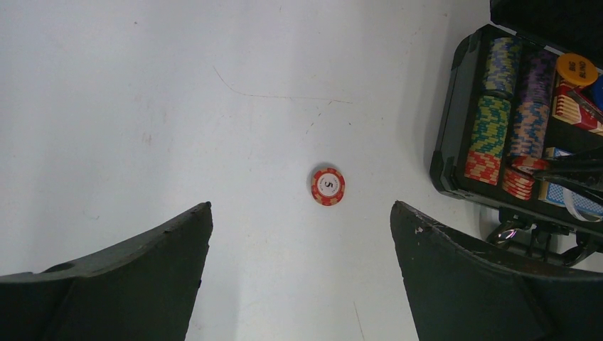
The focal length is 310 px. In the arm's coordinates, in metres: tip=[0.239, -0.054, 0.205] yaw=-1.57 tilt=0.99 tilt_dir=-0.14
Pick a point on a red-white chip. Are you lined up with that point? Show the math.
Red-white chip: pixel (327, 177)
Spot straight below the gripper: (265, 206)
Offset right in the picture ~ 0.071 m
Offset up in the picture ~ 0.033 m
Picture right, in the arm's axes = (cos(yaw), sin(yaw)) = (cos(-1.57), sin(-1.57)) = (0.001, -1.000)
Picture up, in the arm's axes = (-sin(yaw), cos(yaw)) = (1.000, 0.001)
Move = offset right * picture right + offset up * picture up = 0.071 * (0.001, -1.000) + 0.033 * (1.000, 0.001) = (0.033, -0.071) m
Target = tip + move = (0.239, -0.054) + (0.033, -0.071) = (0.272, -0.125) m
Length of the move = sqrt(0.033**2 + (-0.071)**2) = 0.078 m
Lined up (within 0.02 m)? 0.078 >= 0.02, so no
